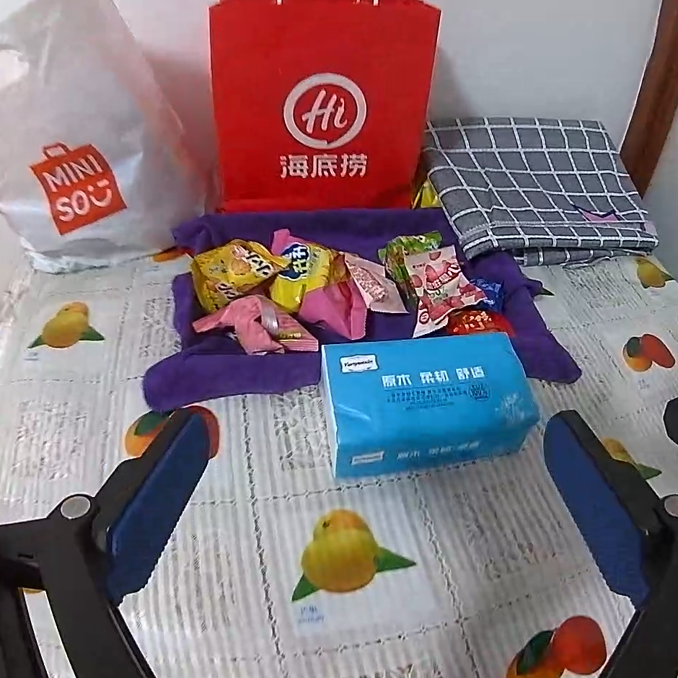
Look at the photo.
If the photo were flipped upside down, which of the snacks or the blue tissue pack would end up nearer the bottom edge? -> The snacks
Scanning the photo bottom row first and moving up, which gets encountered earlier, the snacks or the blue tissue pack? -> The blue tissue pack
